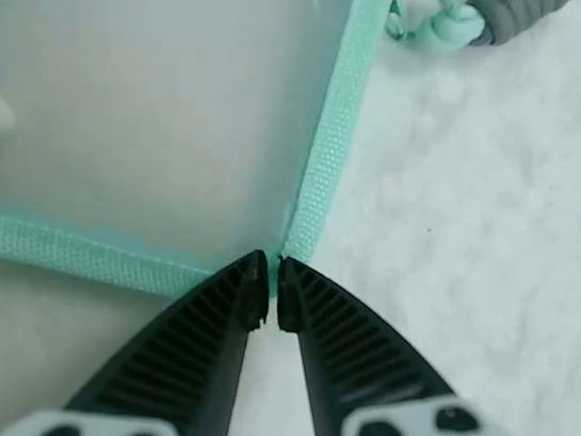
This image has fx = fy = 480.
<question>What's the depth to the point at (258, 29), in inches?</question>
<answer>I'd say 5.7 in.</answer>
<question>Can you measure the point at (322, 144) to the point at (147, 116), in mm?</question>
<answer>It comes to 51 mm.</answer>
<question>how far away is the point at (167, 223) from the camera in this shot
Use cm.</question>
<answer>Around 14.0 cm.</answer>
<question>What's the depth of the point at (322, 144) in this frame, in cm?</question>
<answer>The depth is 13.8 cm.</answer>
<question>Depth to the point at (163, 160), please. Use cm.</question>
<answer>I'd say 14.1 cm.</answer>
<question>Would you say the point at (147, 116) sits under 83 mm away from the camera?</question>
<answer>No.</answer>
